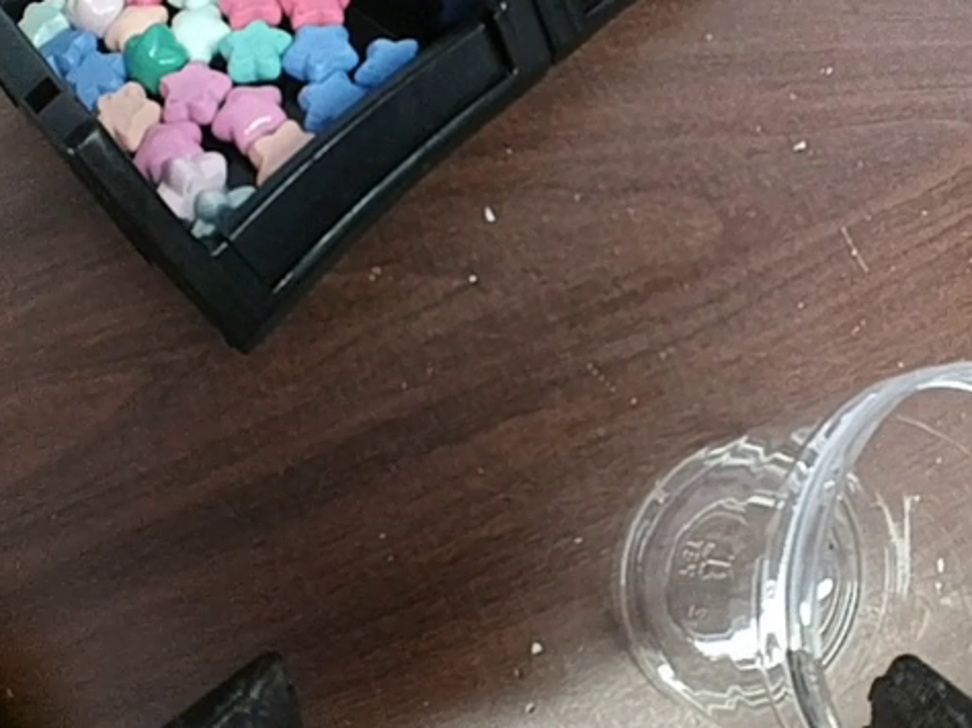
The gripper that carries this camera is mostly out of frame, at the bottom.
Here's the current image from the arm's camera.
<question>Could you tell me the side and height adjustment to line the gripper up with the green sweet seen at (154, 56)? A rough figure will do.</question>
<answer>left 13 cm, then up 10 cm</answer>
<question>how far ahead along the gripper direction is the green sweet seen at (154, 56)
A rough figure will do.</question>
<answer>13 cm</answer>
